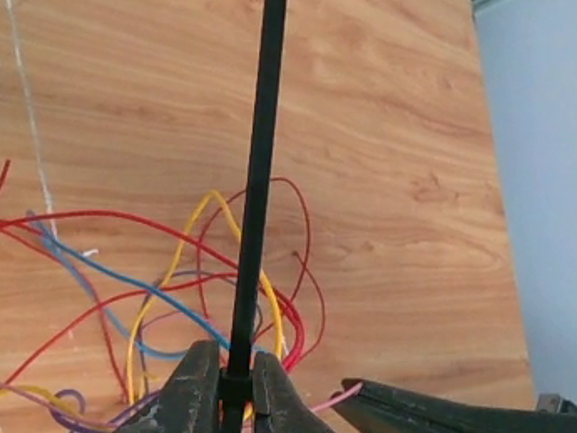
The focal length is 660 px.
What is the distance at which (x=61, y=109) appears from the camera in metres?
0.363

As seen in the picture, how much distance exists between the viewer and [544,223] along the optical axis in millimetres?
788

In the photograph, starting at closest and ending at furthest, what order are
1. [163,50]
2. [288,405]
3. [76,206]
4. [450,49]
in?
[288,405] → [76,206] → [163,50] → [450,49]

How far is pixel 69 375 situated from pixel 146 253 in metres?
0.087

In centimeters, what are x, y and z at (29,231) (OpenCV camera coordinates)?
(-13.5, 0.8, 33.1)

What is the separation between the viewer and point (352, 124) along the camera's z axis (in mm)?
568

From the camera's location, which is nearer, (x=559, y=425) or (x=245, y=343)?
(x=245, y=343)

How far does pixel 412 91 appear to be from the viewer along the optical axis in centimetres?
65.6

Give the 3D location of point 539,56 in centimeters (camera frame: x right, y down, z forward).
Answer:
(29.4, -18.7, 81.4)

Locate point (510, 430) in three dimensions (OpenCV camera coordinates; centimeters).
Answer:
(7.0, 6.7, 20.5)

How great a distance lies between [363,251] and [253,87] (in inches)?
6.25

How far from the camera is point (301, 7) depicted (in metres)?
0.554

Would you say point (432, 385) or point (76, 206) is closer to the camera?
point (76, 206)

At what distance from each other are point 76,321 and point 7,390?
5.1cm

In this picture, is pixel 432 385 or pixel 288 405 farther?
pixel 432 385

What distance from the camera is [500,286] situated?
702mm

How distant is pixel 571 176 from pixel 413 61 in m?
0.247

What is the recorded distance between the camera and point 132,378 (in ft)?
1.156

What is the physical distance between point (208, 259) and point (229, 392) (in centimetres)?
28.4

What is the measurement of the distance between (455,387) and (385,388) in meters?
0.406

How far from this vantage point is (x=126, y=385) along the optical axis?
349 millimetres

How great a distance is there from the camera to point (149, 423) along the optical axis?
3.67 inches

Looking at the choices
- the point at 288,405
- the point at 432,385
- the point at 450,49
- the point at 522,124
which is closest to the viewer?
the point at 288,405
